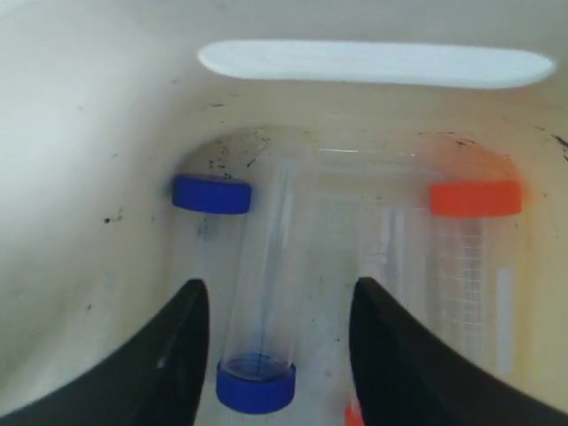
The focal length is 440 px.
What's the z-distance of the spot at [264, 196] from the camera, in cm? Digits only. 18.8
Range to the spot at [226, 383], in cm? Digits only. 17.7
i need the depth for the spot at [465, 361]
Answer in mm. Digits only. 78
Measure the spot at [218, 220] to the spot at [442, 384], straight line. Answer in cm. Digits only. 13.4
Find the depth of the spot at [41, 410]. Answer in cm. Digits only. 6.3
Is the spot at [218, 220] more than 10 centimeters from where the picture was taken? yep
